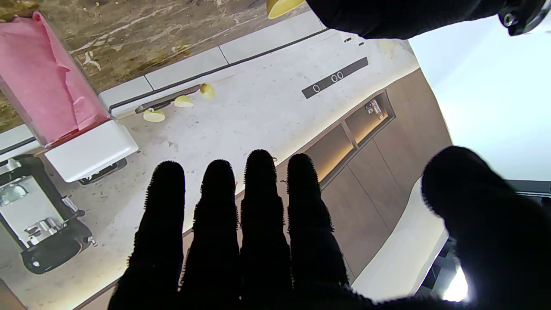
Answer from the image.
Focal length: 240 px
Q1. Which of these is closer to the viewer: the spot at (277, 41) or the spot at (48, 185)? Reply in plain English.
A1. Depth-wise, of the spot at (277, 41) and the spot at (48, 185), the nearer is the spot at (48, 185).

Q2. Say whether the spot at (339, 48) sits closer to the lens than the spot at (56, 256) does.
A2. no

Q3. depth of the spot at (231, 108)
Reply in plain English.
A3. From the lens, the spot at (231, 108) is about 68.0 centimeters away.

Q4. The spot at (190, 63): less than 100 centimeters from camera?
A4. yes

Q5. Please tell me the depth of the spot at (56, 48) as seen from the camera. Reply in plain English.
A5. The spot at (56, 48) appears at a camera distance of 19.4 centimeters.

